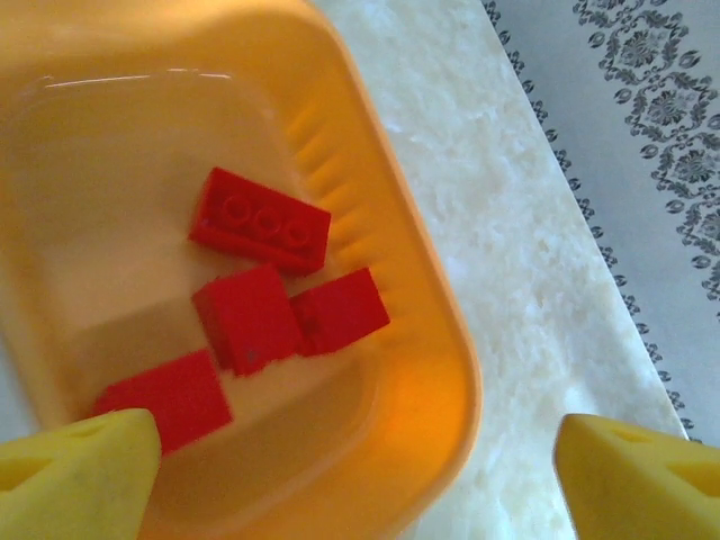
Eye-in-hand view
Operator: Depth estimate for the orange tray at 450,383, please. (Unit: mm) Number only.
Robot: 214
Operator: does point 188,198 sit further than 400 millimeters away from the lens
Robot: nope
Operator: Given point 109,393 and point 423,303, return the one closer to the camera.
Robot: point 109,393
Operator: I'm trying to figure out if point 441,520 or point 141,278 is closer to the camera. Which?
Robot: point 141,278
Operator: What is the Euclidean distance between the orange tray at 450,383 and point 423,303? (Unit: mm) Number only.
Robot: 41
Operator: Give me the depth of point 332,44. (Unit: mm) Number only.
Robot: 210
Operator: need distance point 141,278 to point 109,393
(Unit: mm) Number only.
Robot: 57
